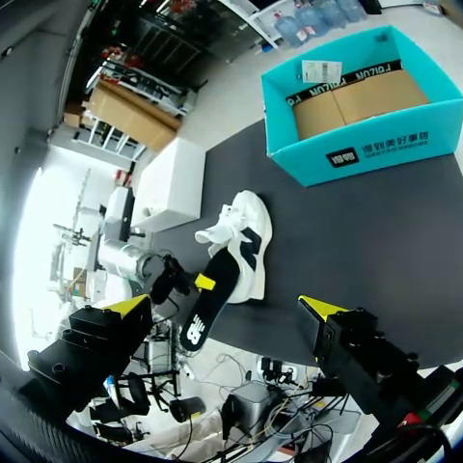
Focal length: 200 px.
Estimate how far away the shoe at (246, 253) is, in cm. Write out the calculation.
Physical size ≈ 22.4 cm
Endpoints: (223, 207), (264, 288)
Size in pixels = √((264 − 223)² + (288 − 207)²) = 91 px
Depth = focal length × physical size / size in pixels = 200 × 22.4 / 91 = 49.2 cm
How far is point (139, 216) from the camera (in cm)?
91.3
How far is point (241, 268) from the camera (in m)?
0.45
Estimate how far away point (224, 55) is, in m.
2.48
